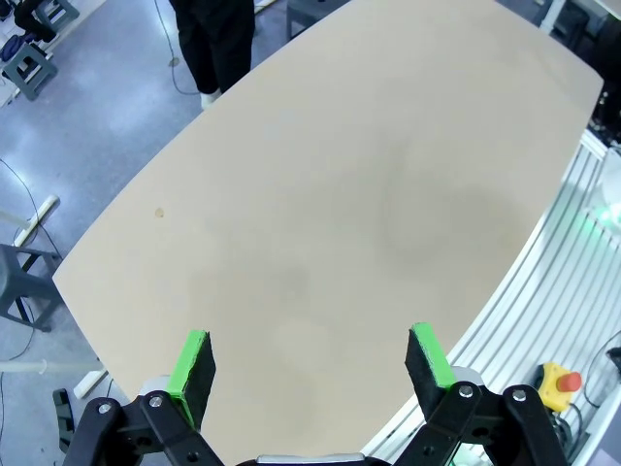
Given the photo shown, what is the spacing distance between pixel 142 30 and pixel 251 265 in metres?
2.44

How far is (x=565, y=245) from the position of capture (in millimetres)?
627

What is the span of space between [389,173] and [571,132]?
421 millimetres

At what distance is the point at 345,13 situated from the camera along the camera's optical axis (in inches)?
26.95

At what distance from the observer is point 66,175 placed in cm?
172.2

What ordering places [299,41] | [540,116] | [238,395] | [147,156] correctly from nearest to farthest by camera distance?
[238,395] < [540,116] < [299,41] < [147,156]

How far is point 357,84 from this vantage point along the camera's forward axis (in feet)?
2.02

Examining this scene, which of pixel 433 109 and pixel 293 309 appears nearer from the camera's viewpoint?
pixel 293 309

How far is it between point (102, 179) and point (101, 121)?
0.43 meters

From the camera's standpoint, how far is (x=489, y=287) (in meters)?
0.49

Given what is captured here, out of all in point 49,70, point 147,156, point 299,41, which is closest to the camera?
point 299,41

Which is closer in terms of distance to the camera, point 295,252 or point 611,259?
point 295,252

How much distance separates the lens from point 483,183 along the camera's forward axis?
538 millimetres

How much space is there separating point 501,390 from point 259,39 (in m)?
2.09

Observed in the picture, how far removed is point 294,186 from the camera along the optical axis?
56.4 cm

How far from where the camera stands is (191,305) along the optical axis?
0.52 metres

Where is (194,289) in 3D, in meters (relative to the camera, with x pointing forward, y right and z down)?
(0.529, -0.178, 0.077)

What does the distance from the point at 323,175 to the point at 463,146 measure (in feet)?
0.83

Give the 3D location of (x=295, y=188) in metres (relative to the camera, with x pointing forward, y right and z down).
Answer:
(0.563, -0.021, -0.083)

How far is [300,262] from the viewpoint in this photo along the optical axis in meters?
0.53

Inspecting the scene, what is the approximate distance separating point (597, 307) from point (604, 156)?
0.40 m

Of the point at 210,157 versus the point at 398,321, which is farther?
the point at 210,157

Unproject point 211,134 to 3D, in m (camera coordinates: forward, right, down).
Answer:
(0.611, -0.178, -0.194)
